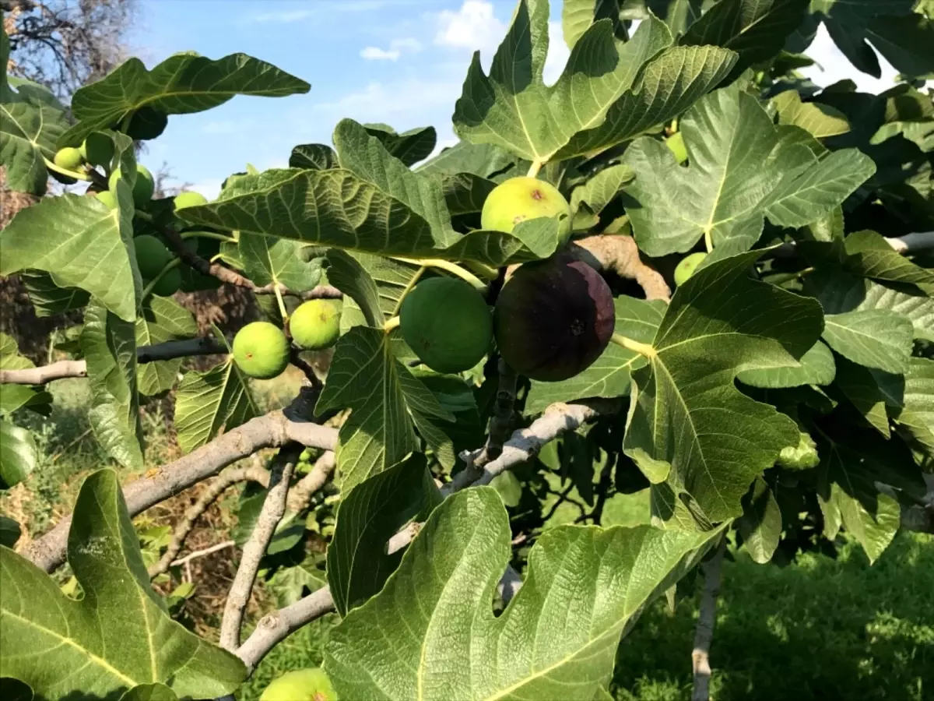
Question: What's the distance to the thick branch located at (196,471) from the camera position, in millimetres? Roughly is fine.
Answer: Its depth is about 582 mm.

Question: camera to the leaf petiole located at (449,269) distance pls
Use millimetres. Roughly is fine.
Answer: 501 mm or so.

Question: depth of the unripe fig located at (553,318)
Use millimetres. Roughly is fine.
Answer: Around 483 mm.

